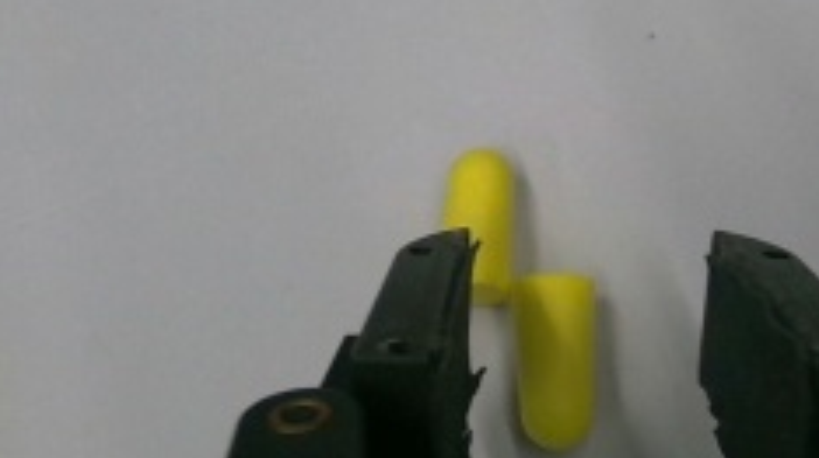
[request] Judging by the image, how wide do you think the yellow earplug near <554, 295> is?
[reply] 1 centimetre
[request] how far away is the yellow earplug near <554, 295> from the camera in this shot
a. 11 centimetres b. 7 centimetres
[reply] a
